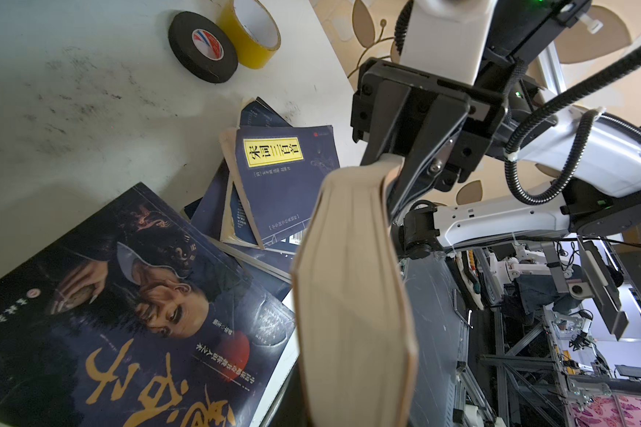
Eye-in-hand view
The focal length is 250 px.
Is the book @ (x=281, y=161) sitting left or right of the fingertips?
Left
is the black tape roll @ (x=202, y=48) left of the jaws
Yes
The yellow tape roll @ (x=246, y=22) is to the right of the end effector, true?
No
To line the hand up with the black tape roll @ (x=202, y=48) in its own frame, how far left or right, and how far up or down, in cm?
Left: 19 cm and up: 12 cm
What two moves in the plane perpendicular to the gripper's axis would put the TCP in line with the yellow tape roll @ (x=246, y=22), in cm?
Left: 14 cm and up: 15 cm
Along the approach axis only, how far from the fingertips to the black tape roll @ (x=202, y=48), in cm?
33 cm
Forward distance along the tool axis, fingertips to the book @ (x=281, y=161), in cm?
25 cm
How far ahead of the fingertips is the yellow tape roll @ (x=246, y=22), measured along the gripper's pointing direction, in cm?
39 cm
